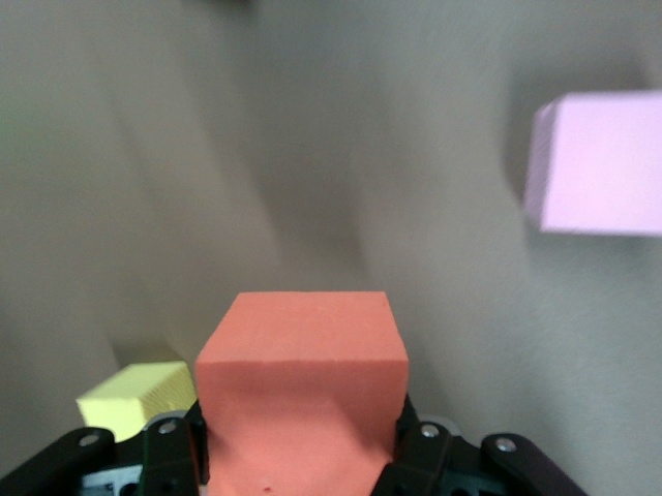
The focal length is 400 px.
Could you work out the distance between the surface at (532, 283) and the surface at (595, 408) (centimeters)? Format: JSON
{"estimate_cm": 9.2}
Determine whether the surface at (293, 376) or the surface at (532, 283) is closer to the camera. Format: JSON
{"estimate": "surface at (293, 376)"}
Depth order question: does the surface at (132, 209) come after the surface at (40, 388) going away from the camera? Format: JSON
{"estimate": false}
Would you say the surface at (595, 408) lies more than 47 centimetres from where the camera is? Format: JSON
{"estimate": false}
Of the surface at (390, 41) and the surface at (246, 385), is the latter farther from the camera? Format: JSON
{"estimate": false}
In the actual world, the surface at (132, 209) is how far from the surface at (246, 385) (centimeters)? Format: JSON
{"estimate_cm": 26.8}
